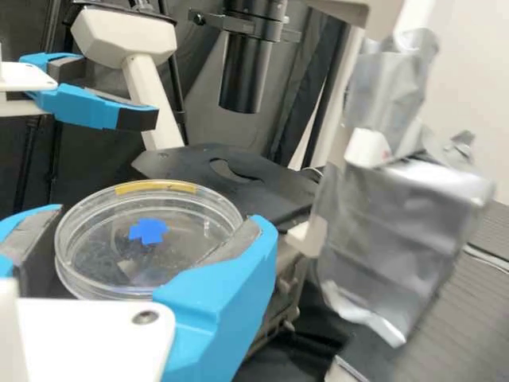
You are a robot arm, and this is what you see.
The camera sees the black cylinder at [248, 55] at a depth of 342 mm.
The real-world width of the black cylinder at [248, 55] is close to 43 mm.
